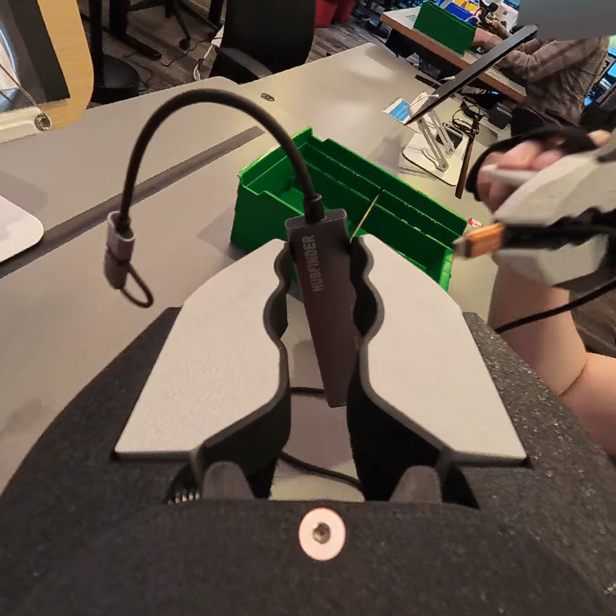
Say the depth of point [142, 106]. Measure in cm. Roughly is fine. about 60 centimeters
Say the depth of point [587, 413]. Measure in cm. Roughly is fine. about 41 centimeters
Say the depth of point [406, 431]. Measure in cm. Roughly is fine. about 7 centimeters
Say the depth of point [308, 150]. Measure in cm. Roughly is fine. about 56 centimeters
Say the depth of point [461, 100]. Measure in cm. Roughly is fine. about 154 centimeters
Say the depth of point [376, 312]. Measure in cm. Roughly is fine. about 9 centimeters
